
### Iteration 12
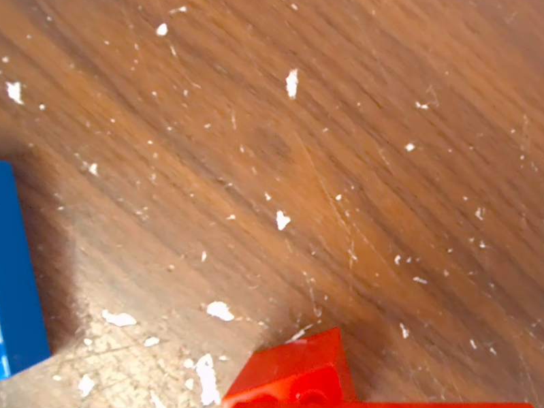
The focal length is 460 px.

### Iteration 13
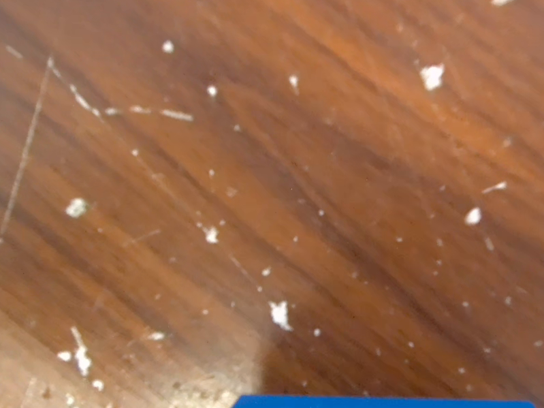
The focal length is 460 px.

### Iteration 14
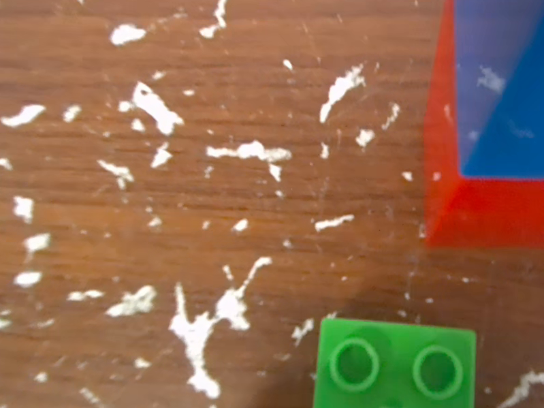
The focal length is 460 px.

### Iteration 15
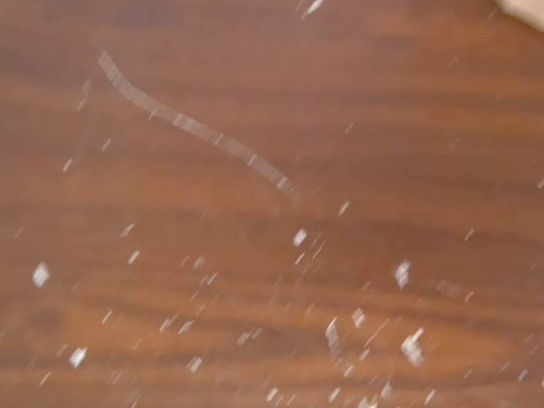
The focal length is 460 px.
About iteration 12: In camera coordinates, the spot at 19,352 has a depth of 164 mm.
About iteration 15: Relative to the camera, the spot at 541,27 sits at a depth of 250 mm.
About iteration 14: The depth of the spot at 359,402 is 86 mm.
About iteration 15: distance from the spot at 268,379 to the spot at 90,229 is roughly 121 mm
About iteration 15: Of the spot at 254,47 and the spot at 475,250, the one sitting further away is the spot at 254,47.
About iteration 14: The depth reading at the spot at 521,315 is 100 mm.
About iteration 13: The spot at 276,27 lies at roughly 113 mm from the camera.
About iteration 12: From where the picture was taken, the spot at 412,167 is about 158 mm away.
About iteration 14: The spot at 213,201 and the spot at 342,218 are 34 mm apart.
